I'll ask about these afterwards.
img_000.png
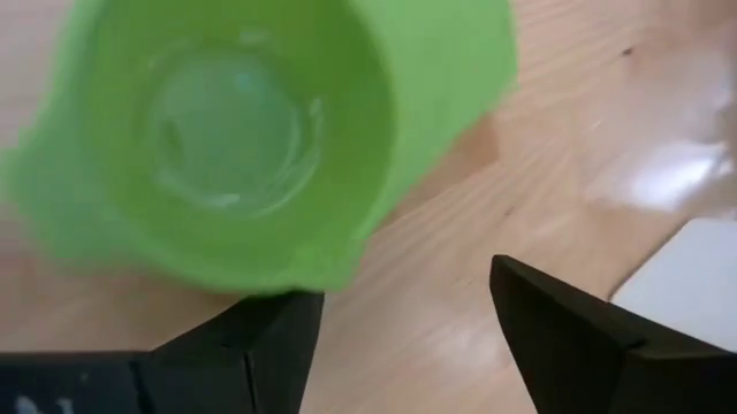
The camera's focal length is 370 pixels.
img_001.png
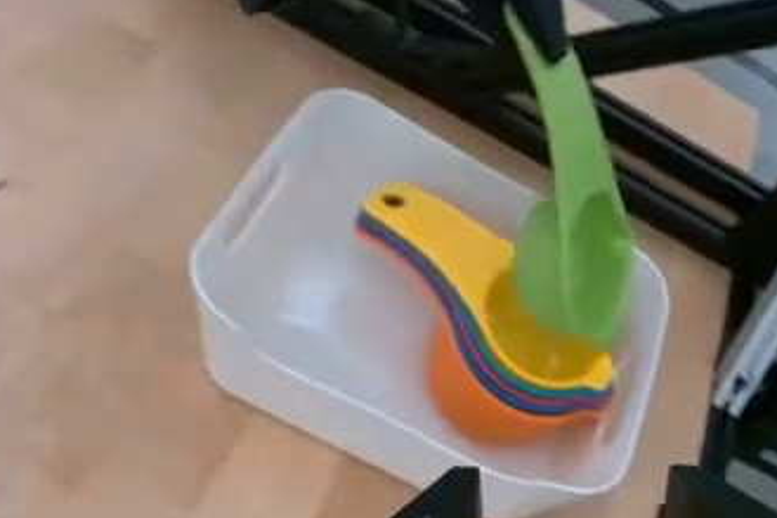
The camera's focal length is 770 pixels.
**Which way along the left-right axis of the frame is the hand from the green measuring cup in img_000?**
Right

